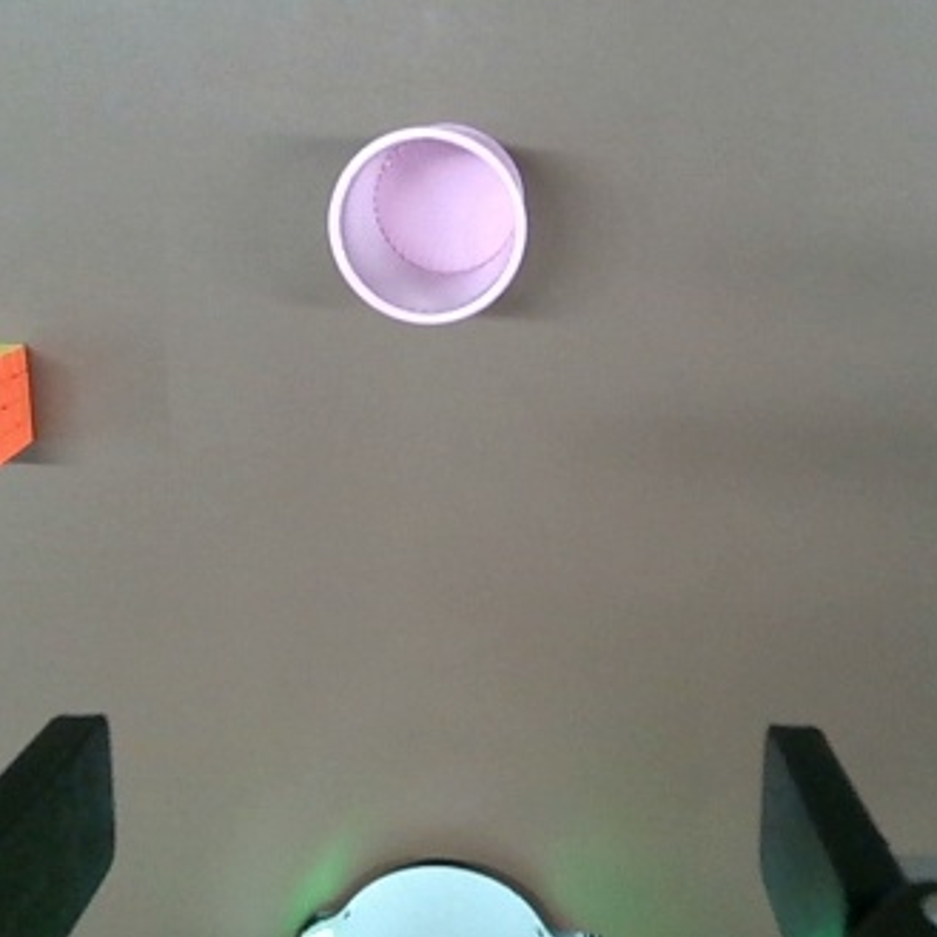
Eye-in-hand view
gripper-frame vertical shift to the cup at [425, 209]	Up: 113 millimeters.
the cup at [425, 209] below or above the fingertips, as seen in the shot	Above.
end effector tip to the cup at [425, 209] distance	449 millimeters.
